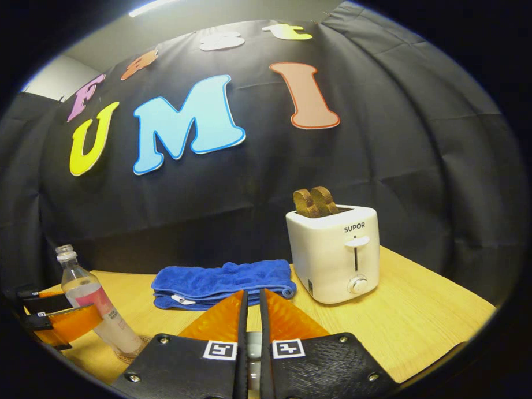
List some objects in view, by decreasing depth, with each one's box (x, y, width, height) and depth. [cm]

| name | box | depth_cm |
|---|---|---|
| pink letter | [270, 62, 70, 67] | 44.9 |
| blue letter | [133, 75, 112, 100] | 44.3 |
| blue towel | [151, 260, 145, 51] | 37.5 |
| toasted bread slice | [293, 189, 28, 29] | 33.4 |
| toasted bread slice | [310, 186, 29, 31] | 33.0 |
| white toaster | [286, 205, 94, 99] | 23.9 |

